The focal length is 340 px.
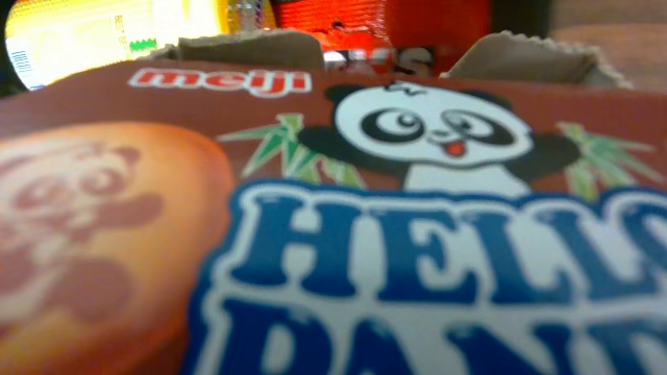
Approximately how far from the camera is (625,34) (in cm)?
13.6

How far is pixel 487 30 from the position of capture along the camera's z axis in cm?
14.0

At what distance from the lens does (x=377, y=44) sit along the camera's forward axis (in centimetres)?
15.0

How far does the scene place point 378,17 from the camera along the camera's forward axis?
14.6 centimetres

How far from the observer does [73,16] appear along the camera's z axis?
0.114 metres

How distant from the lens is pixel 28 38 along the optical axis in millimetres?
120

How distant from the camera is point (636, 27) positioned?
0.135m

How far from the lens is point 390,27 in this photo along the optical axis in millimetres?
147

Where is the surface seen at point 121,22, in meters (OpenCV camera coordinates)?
(-0.069, -0.054, 0.111)

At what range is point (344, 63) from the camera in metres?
0.154
